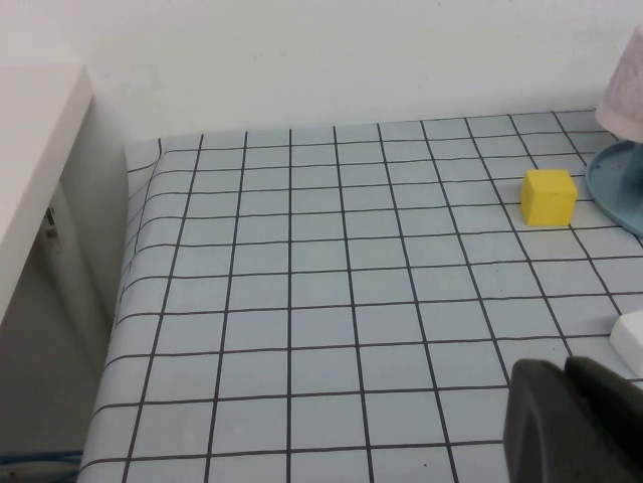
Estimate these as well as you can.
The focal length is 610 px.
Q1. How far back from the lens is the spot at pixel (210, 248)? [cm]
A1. 56.9 cm.

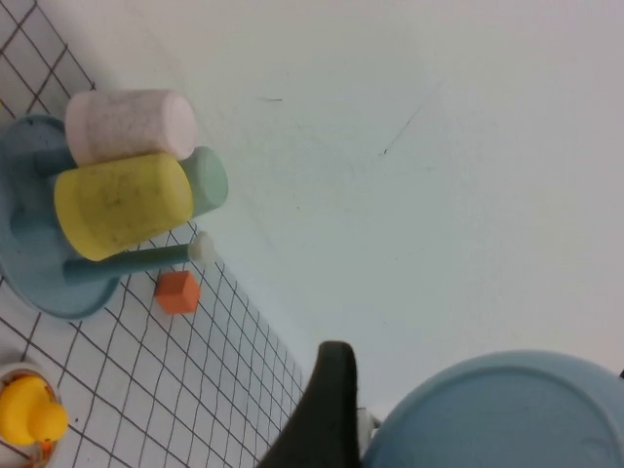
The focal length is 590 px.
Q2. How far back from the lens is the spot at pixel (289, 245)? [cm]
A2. 89.5 cm.

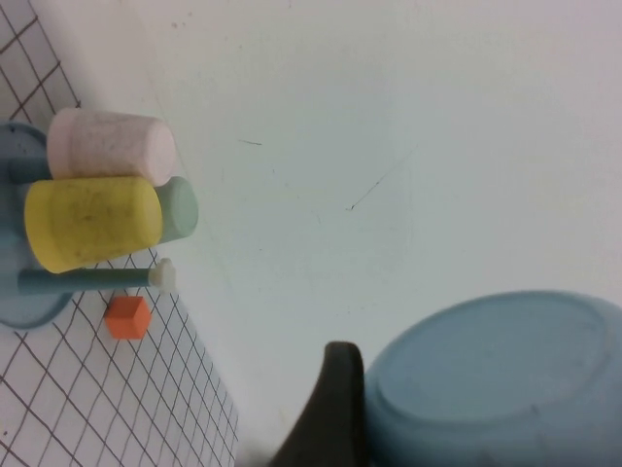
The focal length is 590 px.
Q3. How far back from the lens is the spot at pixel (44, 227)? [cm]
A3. 48.7 cm.

